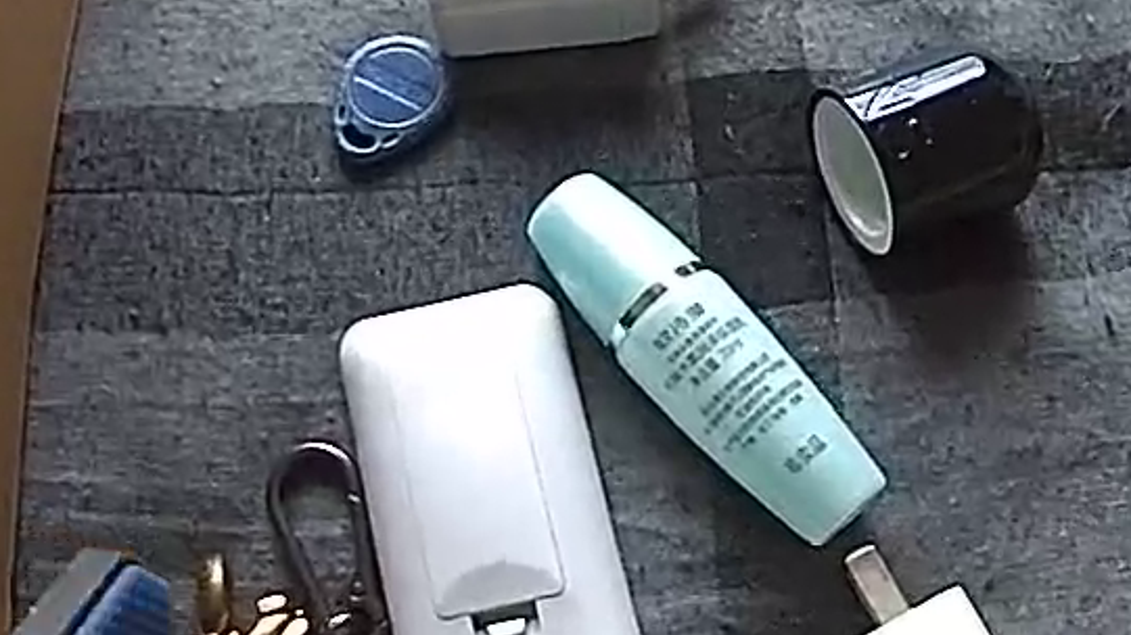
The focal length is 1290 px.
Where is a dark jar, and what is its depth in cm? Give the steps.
Location: (927, 155)
Opposite edges: (819, 181), (1041, 128)
Apparent size = sqrt((1041 - 819)**2 + (181 - 128)**2) = 228 px
Physical size ~ 4.8 cm
Distance from the camera = focal length * physical size / apparent size = 1290 * 4.8 / 228 = 27.2 cm
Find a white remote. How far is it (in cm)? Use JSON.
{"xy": [521, 629], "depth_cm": 22.5}
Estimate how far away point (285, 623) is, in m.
0.24
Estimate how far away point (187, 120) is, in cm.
27.6
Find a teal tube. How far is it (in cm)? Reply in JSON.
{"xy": [703, 358], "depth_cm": 24.1}
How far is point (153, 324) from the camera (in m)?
0.26
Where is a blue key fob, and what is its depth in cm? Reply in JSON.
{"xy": [387, 86], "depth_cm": 28.1}
